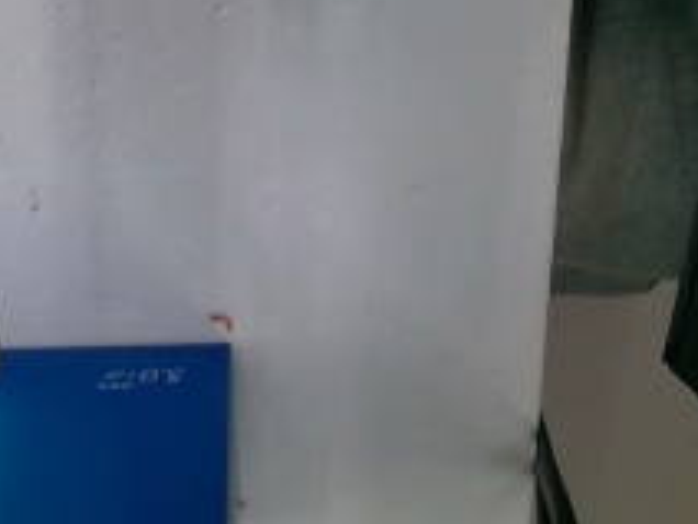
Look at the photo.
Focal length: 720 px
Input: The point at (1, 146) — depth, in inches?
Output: 11in.
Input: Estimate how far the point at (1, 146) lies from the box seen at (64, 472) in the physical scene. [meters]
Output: 0.13m.
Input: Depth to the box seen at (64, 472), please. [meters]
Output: 0.22m.
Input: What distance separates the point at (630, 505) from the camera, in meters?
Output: 1.18m.
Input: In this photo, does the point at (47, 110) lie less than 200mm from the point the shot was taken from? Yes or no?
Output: No.
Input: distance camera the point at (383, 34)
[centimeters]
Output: 28cm.
